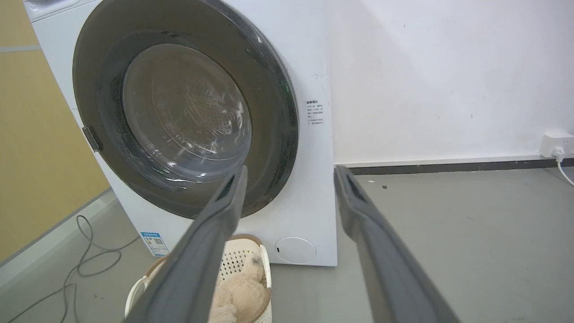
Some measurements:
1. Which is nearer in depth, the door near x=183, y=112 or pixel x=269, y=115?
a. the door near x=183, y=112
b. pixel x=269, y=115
b. pixel x=269, y=115
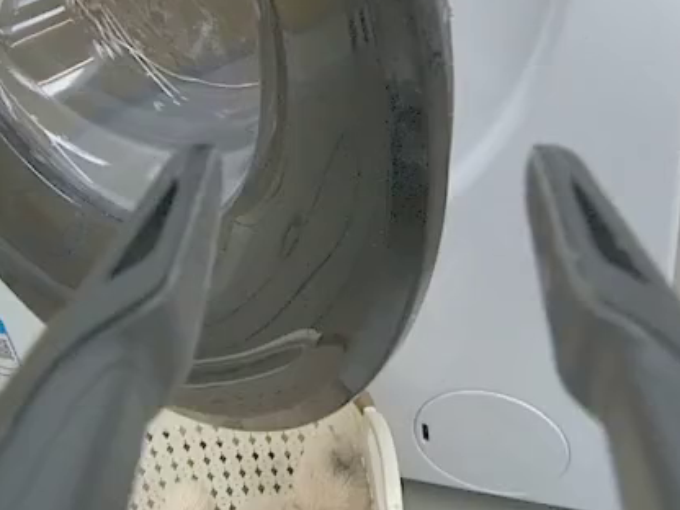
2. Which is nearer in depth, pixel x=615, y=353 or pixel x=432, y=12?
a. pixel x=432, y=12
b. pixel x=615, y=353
b. pixel x=615, y=353
